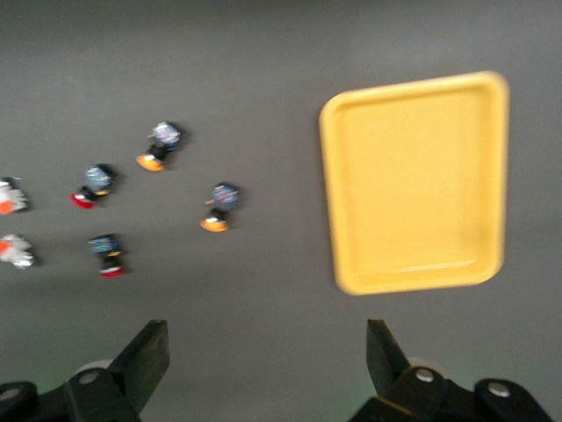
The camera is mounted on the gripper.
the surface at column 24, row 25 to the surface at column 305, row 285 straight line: 62.8cm
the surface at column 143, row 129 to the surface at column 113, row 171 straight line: 9.5cm
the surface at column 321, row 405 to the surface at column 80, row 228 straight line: 59.7cm
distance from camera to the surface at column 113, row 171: 59.0cm
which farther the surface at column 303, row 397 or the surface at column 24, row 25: The surface at column 303, row 397
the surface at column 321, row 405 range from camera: 70.6cm
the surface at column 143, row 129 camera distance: 56.6cm
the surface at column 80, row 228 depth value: 62.7cm
